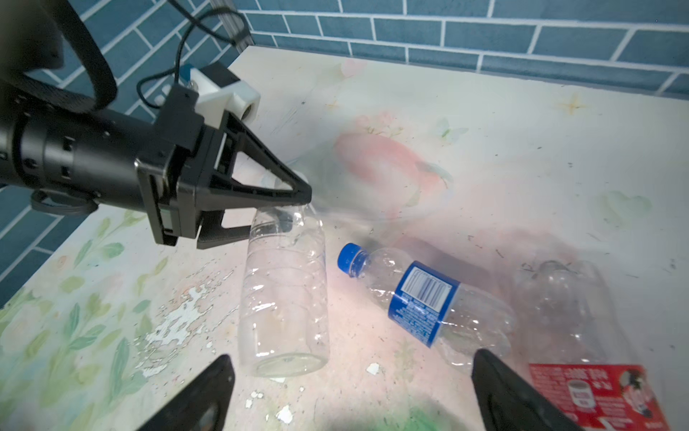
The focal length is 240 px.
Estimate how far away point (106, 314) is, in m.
0.34
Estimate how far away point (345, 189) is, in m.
0.33
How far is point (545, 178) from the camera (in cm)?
27.1
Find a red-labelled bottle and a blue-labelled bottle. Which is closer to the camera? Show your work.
Red-labelled bottle: at (597, 395), depth ≈ 14.4 cm
Blue-labelled bottle: at (421, 299), depth ≈ 19.5 cm
Comparison: 14.4 < 19.5
Closer: red-labelled bottle
